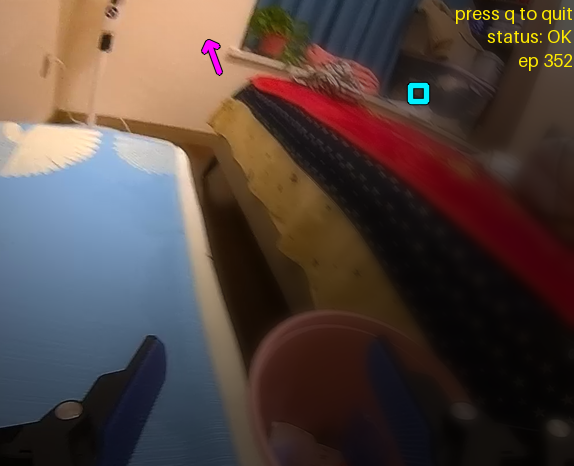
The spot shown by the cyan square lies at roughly 2.3 m from the camera.
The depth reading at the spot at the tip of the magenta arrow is 1.4 m.
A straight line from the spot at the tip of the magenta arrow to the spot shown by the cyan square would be 1.5 m long.
